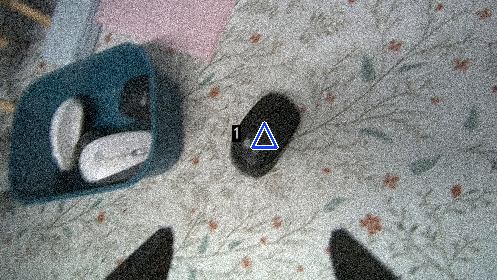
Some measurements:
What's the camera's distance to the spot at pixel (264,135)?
Its depth is about 206 millimetres.
